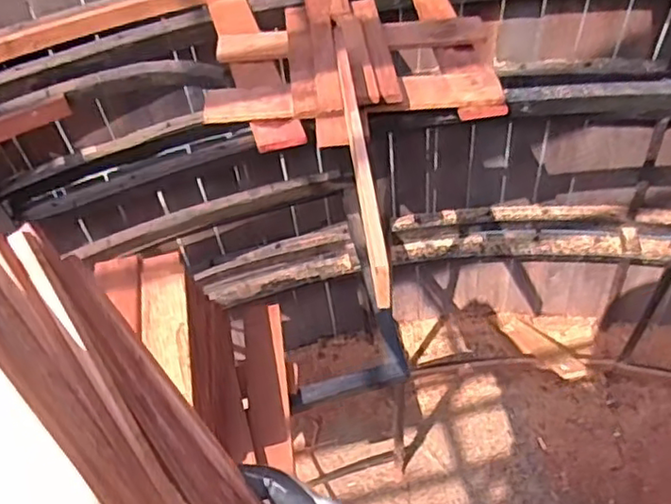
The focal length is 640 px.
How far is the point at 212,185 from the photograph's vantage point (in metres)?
1.352

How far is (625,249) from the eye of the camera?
56.73 inches

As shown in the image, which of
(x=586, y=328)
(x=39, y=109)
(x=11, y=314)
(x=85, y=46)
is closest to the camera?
(x=11, y=314)

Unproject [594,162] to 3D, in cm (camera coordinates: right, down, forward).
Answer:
(57.6, -19.8, 142.6)

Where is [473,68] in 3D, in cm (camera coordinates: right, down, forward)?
(20.1, -26.7, 94.3)

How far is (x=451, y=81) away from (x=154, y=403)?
65.8cm

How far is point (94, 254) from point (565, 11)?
99.5cm

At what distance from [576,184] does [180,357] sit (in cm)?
101.9

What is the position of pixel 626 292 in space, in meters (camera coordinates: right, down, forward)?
(0.701, 0.097, 1.527)

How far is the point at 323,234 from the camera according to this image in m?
1.476

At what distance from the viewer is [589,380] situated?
1.495 meters

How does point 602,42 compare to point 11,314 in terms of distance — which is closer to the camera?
point 11,314

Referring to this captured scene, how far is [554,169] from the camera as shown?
1.439 metres

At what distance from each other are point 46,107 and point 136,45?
7.64 inches

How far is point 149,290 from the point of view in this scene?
3.107 feet

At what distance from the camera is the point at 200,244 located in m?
1.428

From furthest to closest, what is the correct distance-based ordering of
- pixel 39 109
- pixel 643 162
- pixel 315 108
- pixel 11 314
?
pixel 643 162
pixel 39 109
pixel 315 108
pixel 11 314

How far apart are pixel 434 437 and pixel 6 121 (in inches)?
42.02

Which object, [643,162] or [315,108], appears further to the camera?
[643,162]

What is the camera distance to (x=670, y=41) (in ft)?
4.114

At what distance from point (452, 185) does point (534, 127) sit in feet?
0.712

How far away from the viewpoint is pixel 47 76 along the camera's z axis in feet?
3.561

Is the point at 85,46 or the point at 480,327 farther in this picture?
the point at 480,327
